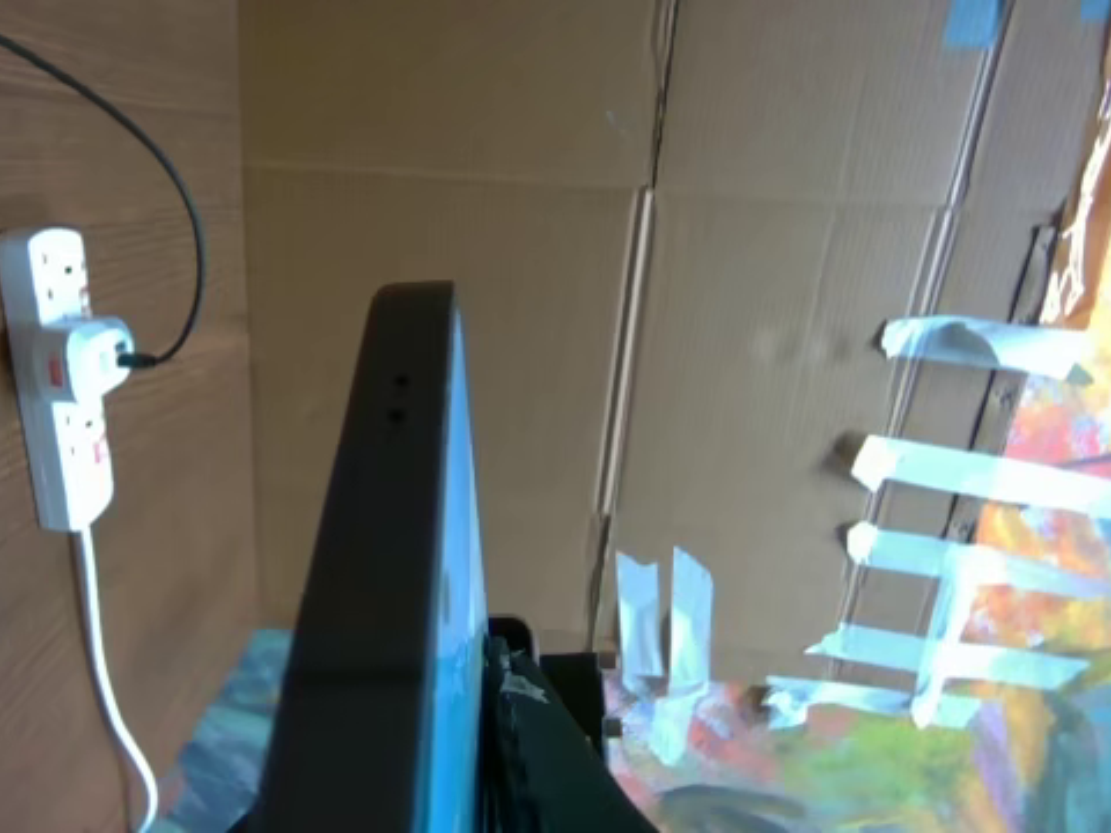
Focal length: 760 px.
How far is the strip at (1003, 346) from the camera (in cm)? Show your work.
Physical span ≈ 20.2 cm
Edges: (884, 331), (1079, 356)
Apparent span = sqrt((1079 - 884)^2 + (356 - 331)^2) = 197 px
Distance from the camera = focal length * physical span / apparent span = 760 * 20.2 / 197 = 77.9 cm
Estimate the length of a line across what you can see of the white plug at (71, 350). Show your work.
Physical span ≈ 20.6 cm
Edges: (52, 227), (98, 515)
Apparent span = sqrt((98 - 52)^2 + (515 - 227)^2) = 292 px
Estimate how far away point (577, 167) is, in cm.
80.8
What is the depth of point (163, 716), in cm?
74.2
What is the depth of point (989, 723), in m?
0.965
